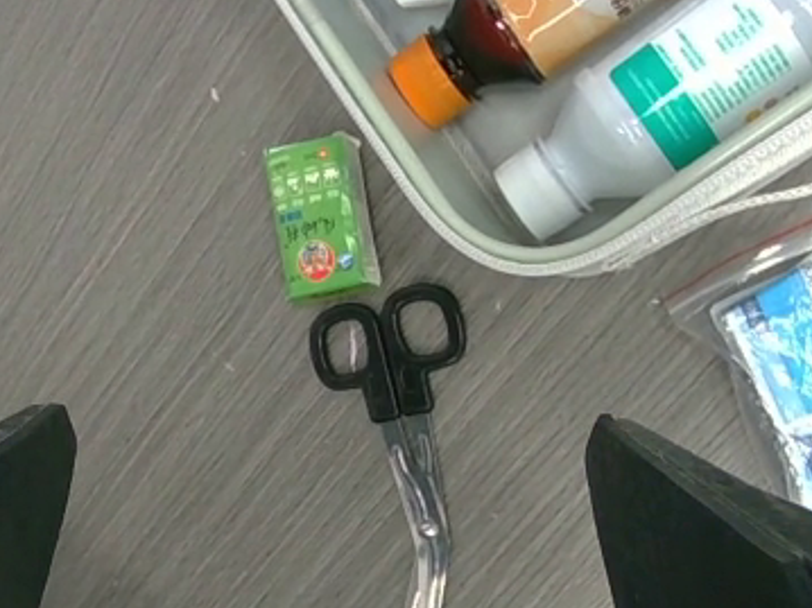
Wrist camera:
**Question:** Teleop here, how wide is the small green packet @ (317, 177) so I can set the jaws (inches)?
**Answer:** About 1.3 inches, judging by the image.

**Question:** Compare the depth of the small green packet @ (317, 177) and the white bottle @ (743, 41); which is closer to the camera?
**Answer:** The white bottle is in front.

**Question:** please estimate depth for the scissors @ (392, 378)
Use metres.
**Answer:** About 0.338 metres from the camera.

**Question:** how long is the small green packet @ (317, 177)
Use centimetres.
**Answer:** About 5.7 centimetres.

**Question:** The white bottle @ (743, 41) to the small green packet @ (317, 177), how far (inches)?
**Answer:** roughly 5.9 inches

